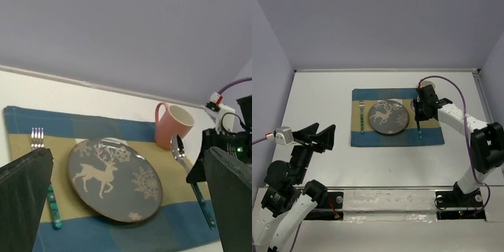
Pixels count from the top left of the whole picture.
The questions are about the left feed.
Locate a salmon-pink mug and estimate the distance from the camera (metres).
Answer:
(172,124), 0.723 metres

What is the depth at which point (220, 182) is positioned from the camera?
122 millimetres

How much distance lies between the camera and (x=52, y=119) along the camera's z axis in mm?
659

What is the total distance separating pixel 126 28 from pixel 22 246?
738 millimetres

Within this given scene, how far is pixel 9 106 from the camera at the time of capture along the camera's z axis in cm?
62.6

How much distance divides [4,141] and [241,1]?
75.3 centimetres

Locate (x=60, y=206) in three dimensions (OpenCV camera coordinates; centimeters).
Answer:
(-11.3, 13.8, 50.0)

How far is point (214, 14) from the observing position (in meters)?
0.831

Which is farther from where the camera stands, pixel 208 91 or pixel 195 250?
pixel 208 91

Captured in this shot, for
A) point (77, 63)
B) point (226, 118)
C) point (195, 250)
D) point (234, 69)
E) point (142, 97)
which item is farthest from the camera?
point (234, 69)

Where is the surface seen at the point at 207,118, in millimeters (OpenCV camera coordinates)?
(304, -27, 1046)

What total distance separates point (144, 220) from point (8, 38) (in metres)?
0.533

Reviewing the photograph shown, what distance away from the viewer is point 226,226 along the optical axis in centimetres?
11.4

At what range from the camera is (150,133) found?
79.5cm

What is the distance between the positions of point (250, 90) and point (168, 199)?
23.22 inches

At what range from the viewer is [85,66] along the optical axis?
2.727 ft

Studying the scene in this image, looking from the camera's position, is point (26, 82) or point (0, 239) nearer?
point (0, 239)

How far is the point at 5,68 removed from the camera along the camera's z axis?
724 mm
